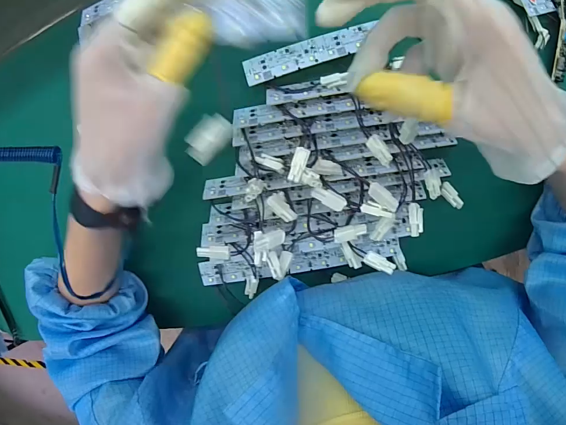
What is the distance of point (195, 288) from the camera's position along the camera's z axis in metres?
0.40

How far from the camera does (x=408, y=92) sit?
0.14 meters

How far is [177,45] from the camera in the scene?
15.3cm

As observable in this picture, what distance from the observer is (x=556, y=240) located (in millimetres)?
251

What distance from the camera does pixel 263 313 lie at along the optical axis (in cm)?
25.6

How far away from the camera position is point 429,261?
334 millimetres

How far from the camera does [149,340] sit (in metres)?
0.30

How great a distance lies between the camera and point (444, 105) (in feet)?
0.46
